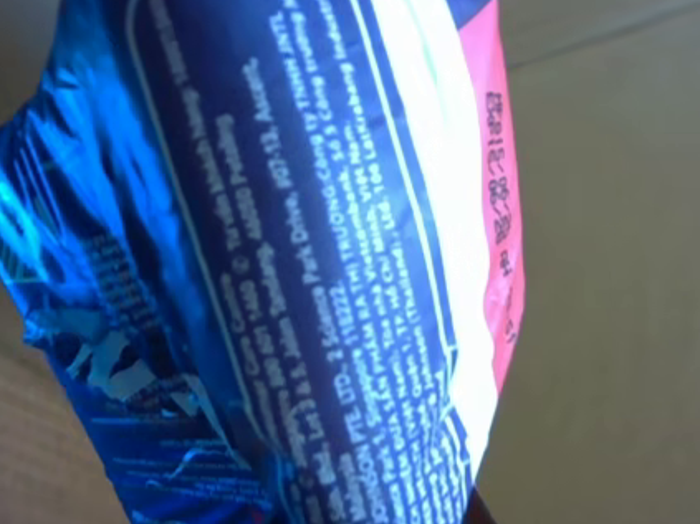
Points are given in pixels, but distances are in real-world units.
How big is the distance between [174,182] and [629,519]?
606mm

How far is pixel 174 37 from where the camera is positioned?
5.2 centimetres

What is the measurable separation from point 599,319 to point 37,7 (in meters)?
0.312

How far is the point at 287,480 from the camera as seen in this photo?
61 mm

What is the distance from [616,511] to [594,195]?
0.393m

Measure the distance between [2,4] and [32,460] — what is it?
0.718 ft

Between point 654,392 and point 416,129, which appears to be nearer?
point 416,129

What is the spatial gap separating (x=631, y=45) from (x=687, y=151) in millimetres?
67

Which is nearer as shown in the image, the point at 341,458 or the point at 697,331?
the point at 341,458

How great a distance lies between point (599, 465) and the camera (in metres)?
0.442

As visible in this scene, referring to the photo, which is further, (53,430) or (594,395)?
(594,395)

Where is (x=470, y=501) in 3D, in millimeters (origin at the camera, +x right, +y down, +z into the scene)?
(15, 30, 67)

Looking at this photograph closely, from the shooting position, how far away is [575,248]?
0.275 meters

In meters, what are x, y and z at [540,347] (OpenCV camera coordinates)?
(0.119, 0.054, 0.330)

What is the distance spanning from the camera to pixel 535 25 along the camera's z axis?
19.5 cm

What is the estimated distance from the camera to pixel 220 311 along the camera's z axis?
0.058m

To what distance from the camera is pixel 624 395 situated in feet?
1.227

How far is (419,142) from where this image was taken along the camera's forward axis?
6.1cm

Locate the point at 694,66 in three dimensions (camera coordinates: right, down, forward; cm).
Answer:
(14.2, -8.0, 21.1)

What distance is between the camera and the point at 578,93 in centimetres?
21.6

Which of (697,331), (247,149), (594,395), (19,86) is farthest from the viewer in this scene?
(594,395)

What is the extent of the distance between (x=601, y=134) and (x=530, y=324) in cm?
12.6

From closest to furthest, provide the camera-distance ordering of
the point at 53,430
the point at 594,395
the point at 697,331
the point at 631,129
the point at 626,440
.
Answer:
the point at 631,129 < the point at 53,430 < the point at 697,331 < the point at 594,395 < the point at 626,440
